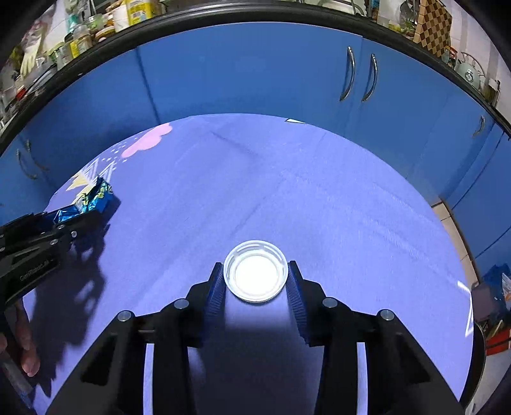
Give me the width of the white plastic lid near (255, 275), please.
~3.9 cm.
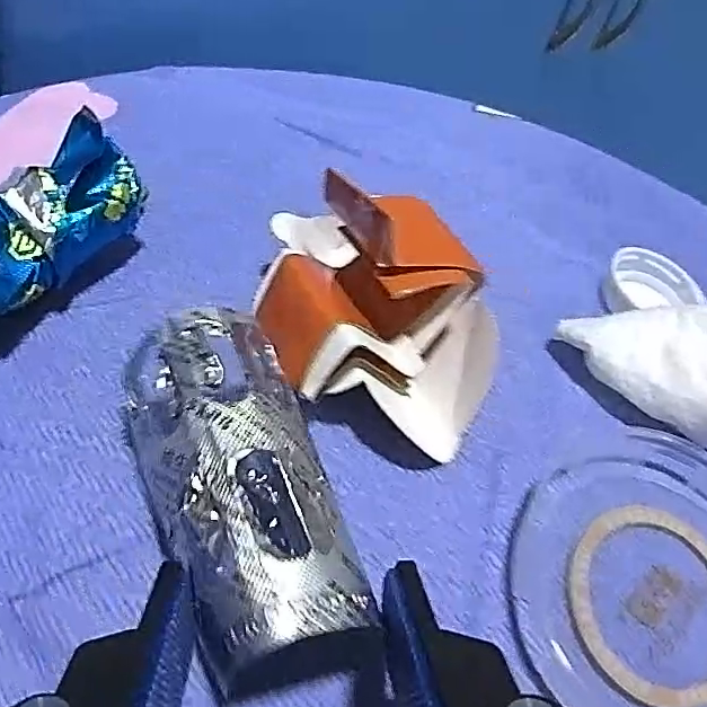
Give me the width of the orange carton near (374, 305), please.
~5.9 cm.
